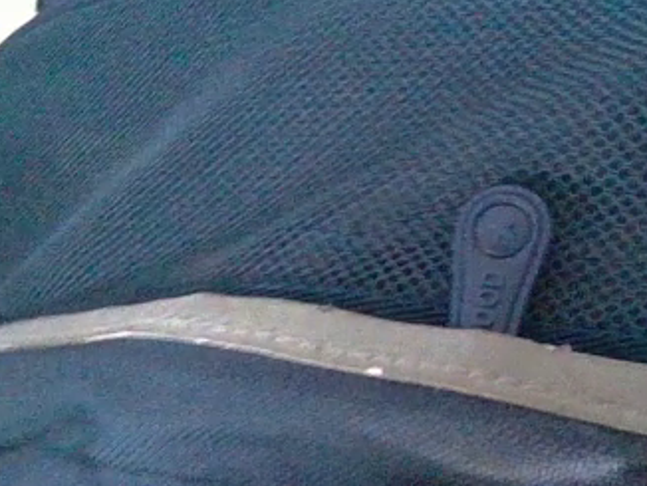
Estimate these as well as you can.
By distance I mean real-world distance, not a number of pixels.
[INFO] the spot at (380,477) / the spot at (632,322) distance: 4cm
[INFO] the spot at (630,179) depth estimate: 10cm
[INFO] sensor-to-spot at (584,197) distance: 10cm
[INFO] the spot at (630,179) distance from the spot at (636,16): 3cm
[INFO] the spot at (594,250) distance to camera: 10cm
